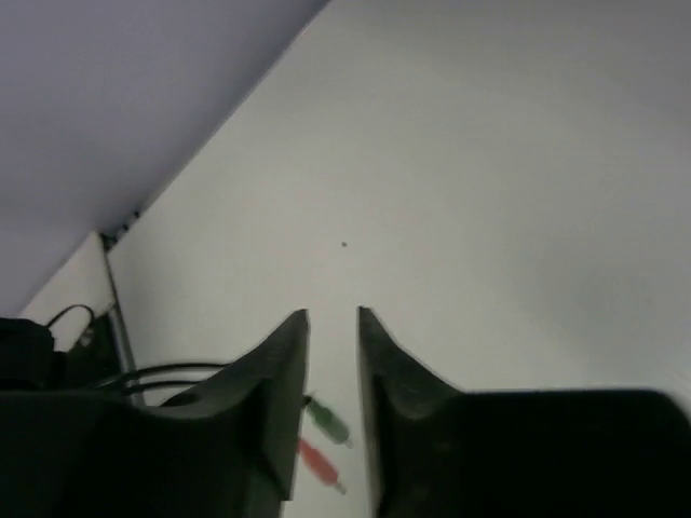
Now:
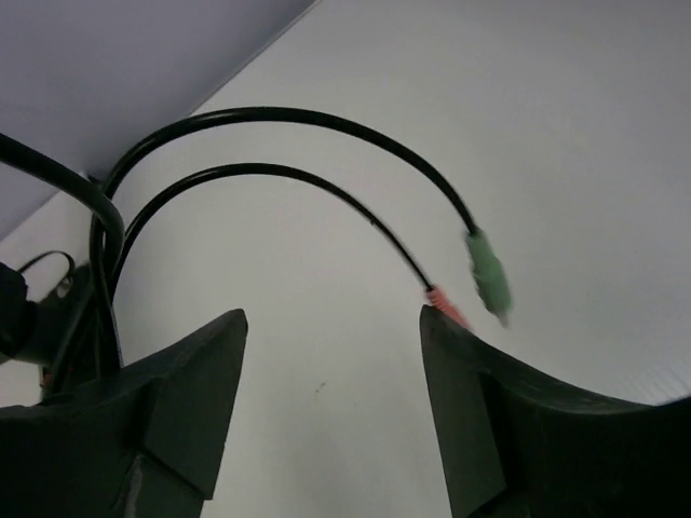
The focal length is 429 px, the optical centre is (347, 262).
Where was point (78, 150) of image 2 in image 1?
[88, 213]
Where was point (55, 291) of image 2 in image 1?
[80, 341]
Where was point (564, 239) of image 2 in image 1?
[502, 238]
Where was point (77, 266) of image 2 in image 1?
[96, 315]
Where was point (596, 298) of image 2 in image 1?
[532, 286]
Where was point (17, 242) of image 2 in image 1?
[42, 302]
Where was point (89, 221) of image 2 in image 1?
[103, 275]
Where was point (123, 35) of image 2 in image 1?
[117, 108]
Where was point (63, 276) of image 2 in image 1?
[85, 327]
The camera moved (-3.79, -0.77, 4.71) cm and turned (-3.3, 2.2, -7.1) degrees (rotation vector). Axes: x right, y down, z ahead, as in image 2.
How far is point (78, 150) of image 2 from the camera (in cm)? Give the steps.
Same point in image 1: (88, 213)
Lens distortion: small
Corrected for the turn = (88, 213) rotated by (3.3, -2.2, 7.1) degrees = (72, 152)
Parallax in x = 72 - 78 = -6 px, too small to triangulate
Depth by eye: about 62.0 cm
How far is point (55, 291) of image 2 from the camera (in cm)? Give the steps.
Same point in image 1: (80, 341)
Lens distortion: small
Corrected for the turn = (80, 341) rotated by (3.3, -2.2, 7.1) degrees = (52, 282)
Parallax in y = 282 - 291 = -9 px, too small to triangulate
Depth by eye: about 54.0 cm
